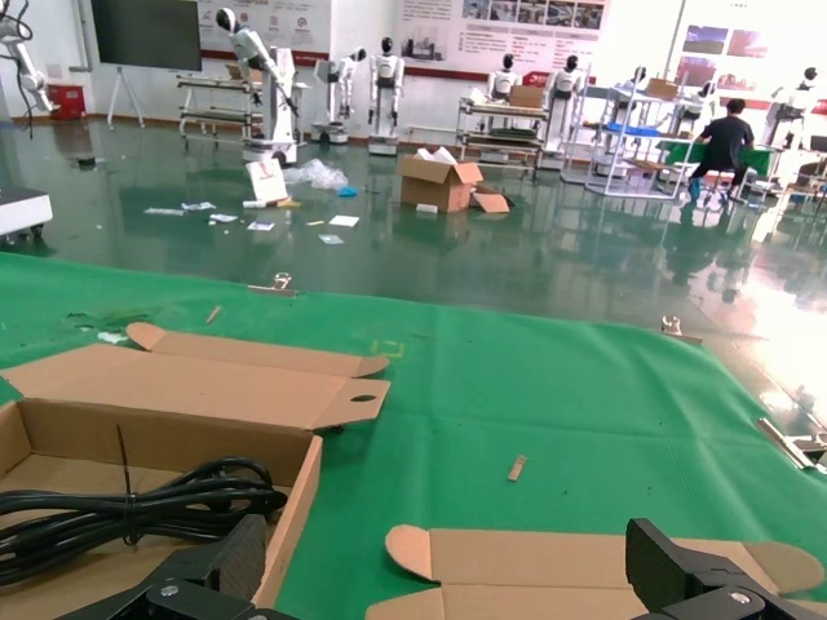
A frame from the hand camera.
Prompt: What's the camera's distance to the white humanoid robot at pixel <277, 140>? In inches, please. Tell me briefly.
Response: Depth: 204.5 inches.

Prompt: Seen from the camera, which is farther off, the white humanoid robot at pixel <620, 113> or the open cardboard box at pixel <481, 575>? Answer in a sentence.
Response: The white humanoid robot is further.

